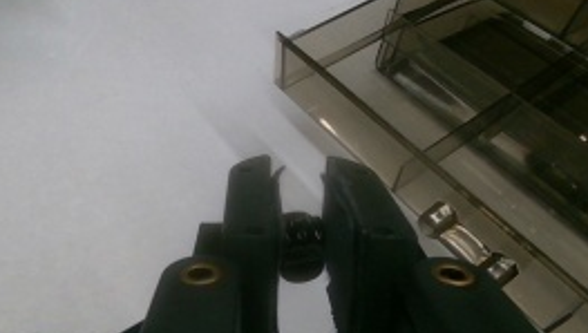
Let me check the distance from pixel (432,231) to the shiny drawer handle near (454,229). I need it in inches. 0.3 inches
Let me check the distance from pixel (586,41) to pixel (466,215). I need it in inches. 3.5 inches
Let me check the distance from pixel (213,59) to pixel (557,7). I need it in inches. 6.8 inches
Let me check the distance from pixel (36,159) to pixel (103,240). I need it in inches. 2.2 inches
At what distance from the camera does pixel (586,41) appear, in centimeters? 19.5 centimeters
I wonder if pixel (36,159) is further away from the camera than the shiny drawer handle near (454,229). Yes
